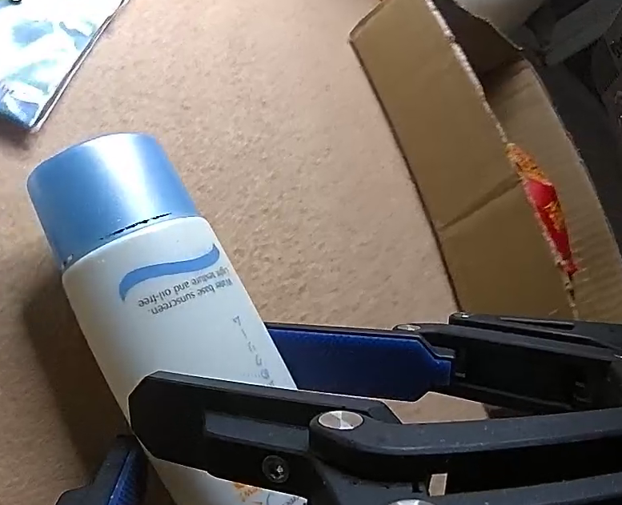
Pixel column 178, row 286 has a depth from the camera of 11.3 centimetres.
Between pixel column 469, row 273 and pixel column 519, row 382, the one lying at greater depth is pixel column 469, row 273.
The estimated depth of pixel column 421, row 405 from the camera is 21.5 centimetres.
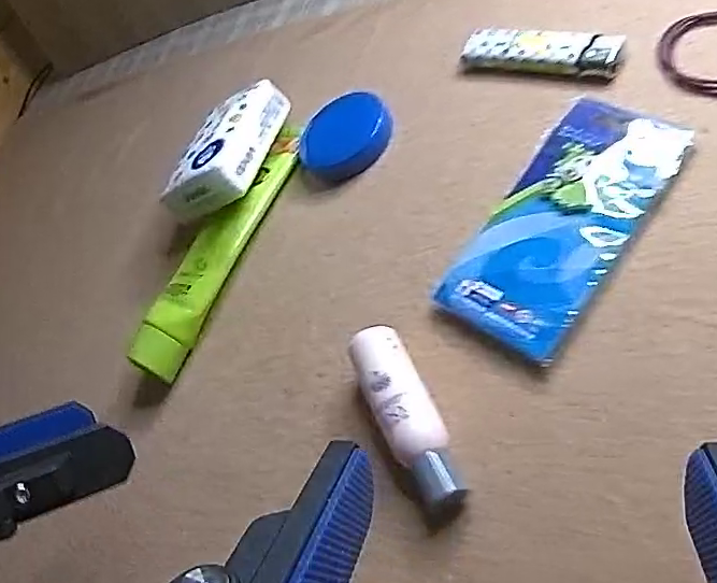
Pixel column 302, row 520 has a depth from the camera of 9.6 centimetres.
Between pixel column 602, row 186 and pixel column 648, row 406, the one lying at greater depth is pixel column 602, row 186.
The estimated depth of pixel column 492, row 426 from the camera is 22.7 centimetres.
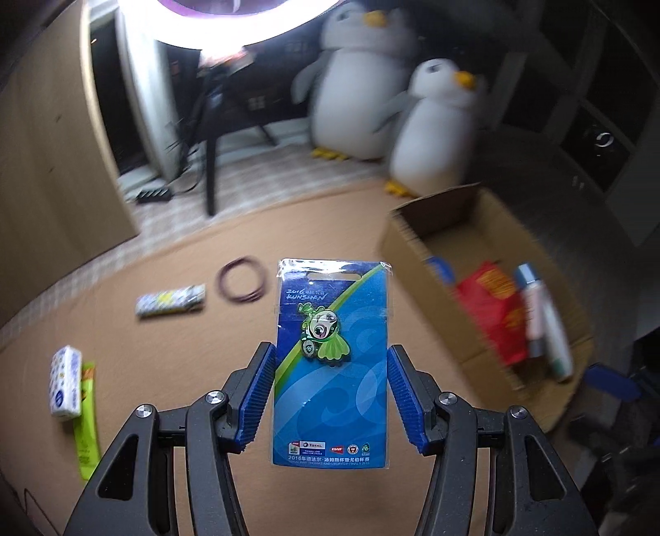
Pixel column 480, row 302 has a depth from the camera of 21.6 centimetres.
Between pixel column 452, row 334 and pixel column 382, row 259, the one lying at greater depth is pixel column 382, row 259.
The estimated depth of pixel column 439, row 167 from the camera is 27.9 centimetres.
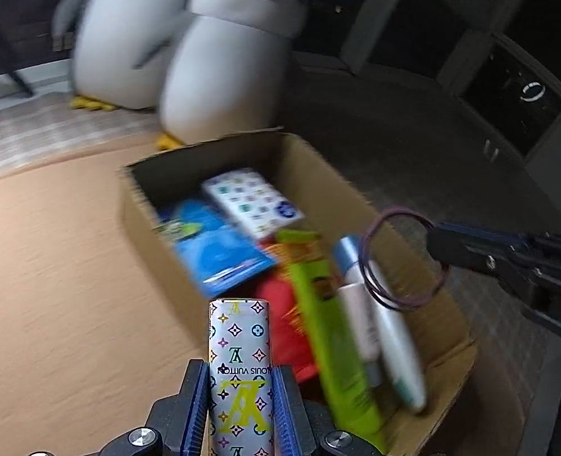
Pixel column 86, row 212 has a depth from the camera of 26.1 centimetres.
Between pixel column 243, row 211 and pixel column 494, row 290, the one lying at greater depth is pixel column 494, row 290.
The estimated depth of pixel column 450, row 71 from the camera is 121.9 centimetres.
